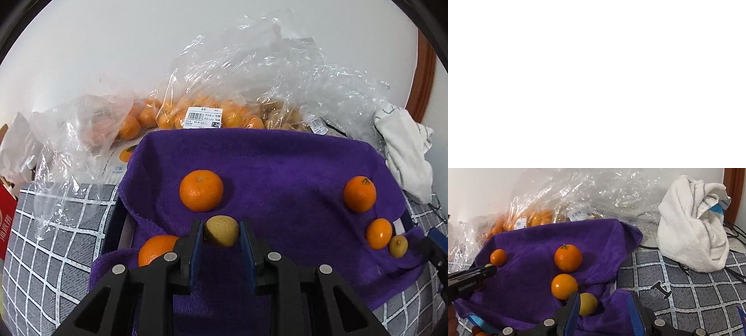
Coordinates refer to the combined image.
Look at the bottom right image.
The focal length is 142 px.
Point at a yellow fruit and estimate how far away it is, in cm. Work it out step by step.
Pixel: (589, 303)
Edges: (588, 315), (589, 293)
Apparent size = sqrt((589 - 588)^2 + (315 - 293)^2) = 22 px
Actual size ≈ 2.5 cm
Depth = focal length * actual size / apparent size = 142 * 2.5 / 22 = 16.1 cm
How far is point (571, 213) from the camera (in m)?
0.298
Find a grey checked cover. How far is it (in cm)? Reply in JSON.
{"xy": [693, 286], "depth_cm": 16.9}
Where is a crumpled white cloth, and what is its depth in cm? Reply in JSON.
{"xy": [693, 231], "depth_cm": 15.9}
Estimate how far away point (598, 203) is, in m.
0.304
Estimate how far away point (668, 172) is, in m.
0.314
